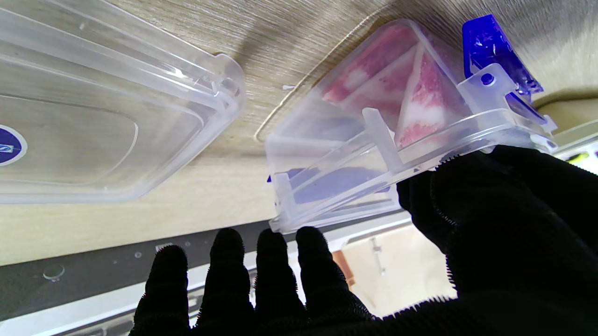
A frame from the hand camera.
Compared with the point at [32, 104], the point at [125, 183] is farther from the lens by 3.5 inches.
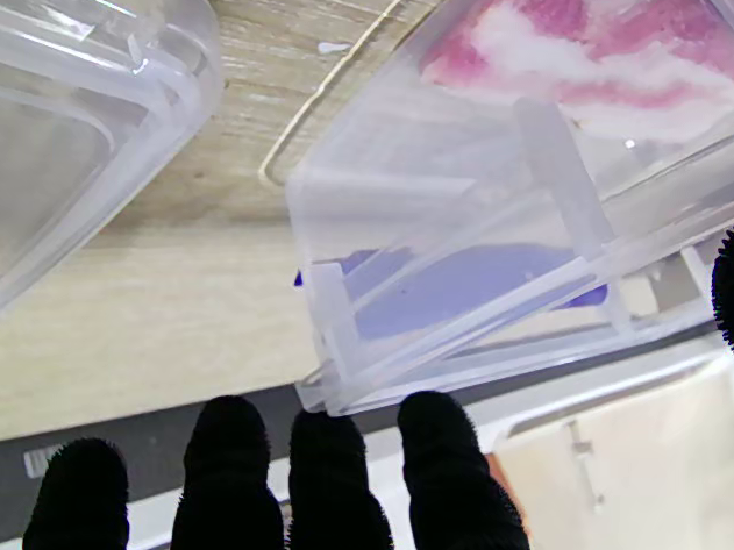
Compared with the point at [7, 169], the point at [301, 159] is farther from the lens by 1.2 inches.
